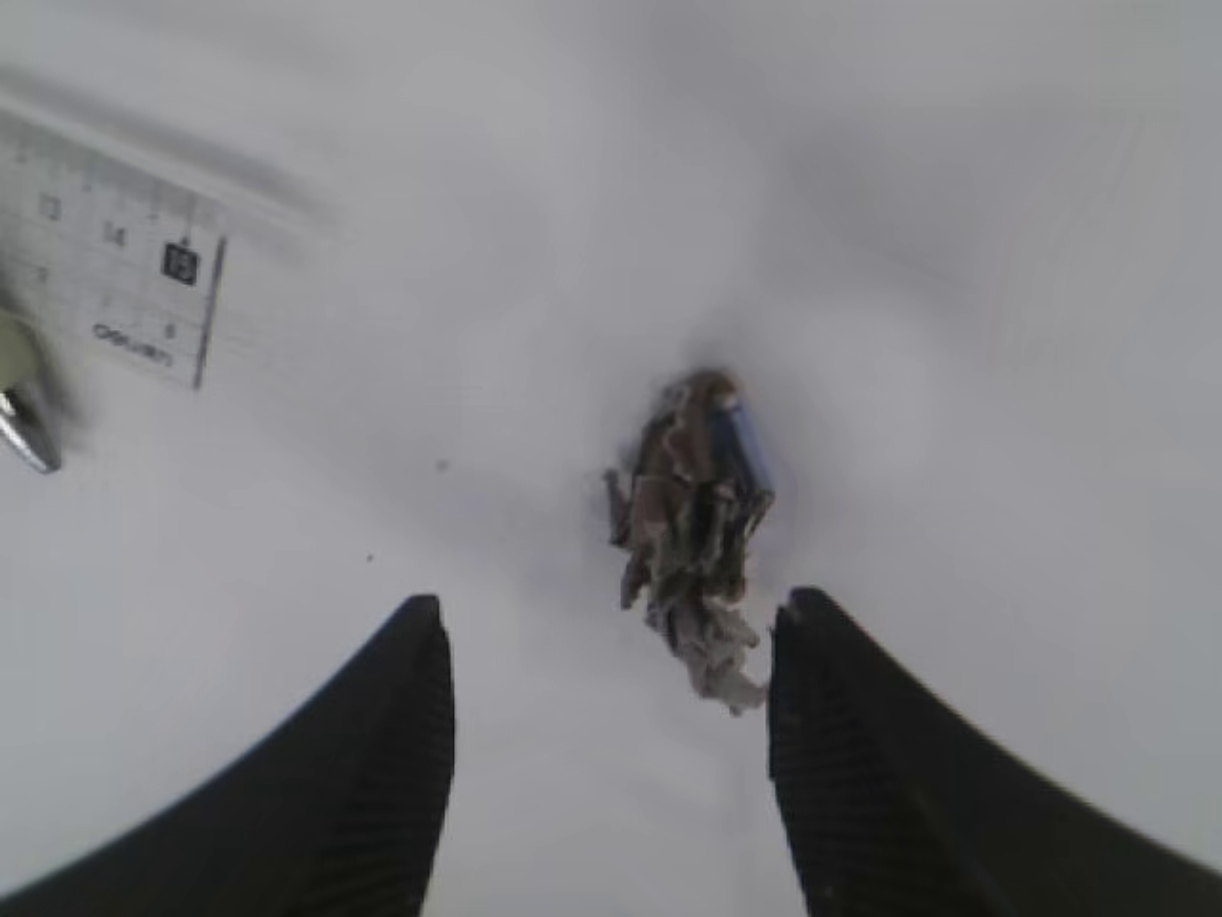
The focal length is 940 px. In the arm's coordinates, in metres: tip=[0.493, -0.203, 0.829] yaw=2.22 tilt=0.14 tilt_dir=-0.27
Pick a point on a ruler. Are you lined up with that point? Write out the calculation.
Ruler: at (111, 253)
Going straight down, the gripper lands at: (623, 493)
Gap right in the picture: about -0.072 m
Gap up in the picture: about 0.037 m
Picture right, in the arm's axes = (cos(yaw), sin(yaw)) = (cos(2.22), sin(2.22)) = (-0.605, 0.797)
Picture up, in the arm's axes = (-sin(yaw), cos(yaw)) = (-0.797, -0.605)
Move = gap right * picture right + gap up * picture up = -0.072 * (-0.605, 0.797) + 0.037 * (-0.797, -0.605) = (0.014, -0.080) m
Target = tip + move = (0.493, -0.203) + (0.014, -0.080) = (0.507, -0.283) m
Distance to move = sqrt(0.014^2 + (-0.080)^2) = 0.081 m
Lined up (within 0.02 m)? 0.081 >= 0.02, so no
